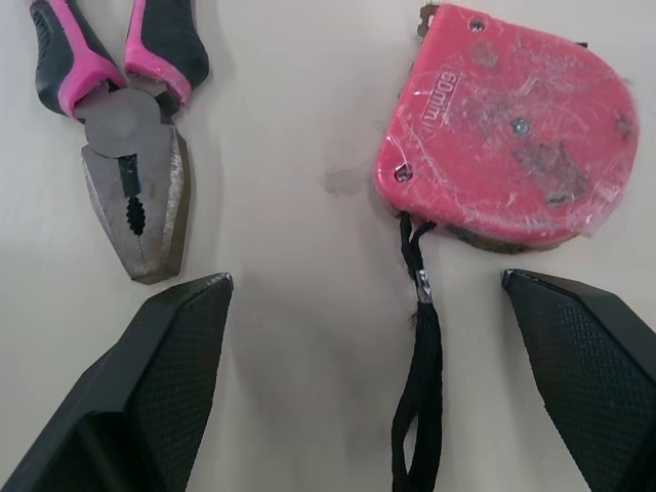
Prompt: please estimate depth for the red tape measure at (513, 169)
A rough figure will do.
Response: 4in

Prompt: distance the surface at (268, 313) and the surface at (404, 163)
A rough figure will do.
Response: 2in

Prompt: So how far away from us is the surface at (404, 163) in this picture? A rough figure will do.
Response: 4in

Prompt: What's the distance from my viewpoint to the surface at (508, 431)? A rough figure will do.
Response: 4in

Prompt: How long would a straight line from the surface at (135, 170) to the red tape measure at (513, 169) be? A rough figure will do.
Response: 4in

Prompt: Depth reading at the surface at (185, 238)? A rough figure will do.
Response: 4in

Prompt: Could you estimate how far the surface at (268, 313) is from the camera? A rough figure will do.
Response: 4in

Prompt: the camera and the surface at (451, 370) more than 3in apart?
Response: yes

